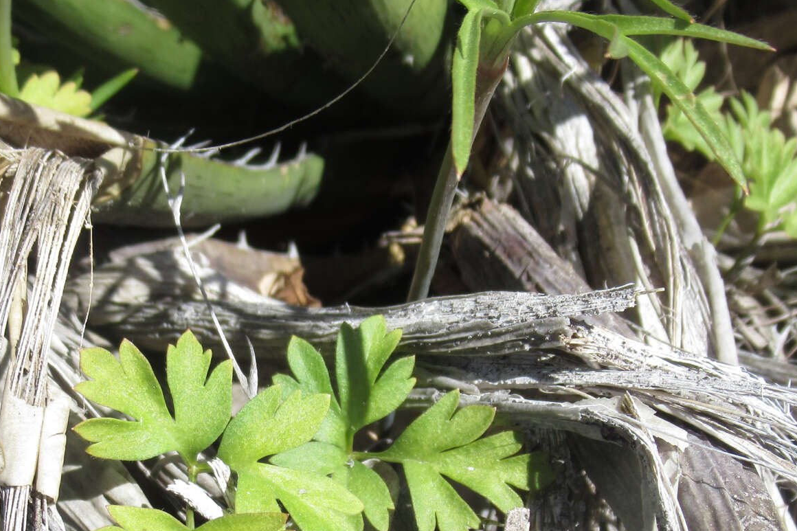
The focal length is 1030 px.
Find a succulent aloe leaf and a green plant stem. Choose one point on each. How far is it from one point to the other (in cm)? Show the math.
Succulent aloe leaf: at (211, 189), depth ≈ 20.5 cm
Green plant stem: at (447, 191), depth ≈ 17.0 cm
Offset across the image ≈ 4.7 cm
Depth offset = 20.5 - 17.0 = 3.5 cm
Straight-line distance = √(offset across the image² + depth offset²) = √(4.7² + 3.5²) = 5.9 cm
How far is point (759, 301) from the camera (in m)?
0.24
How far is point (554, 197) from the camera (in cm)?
22.0
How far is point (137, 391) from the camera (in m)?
0.17
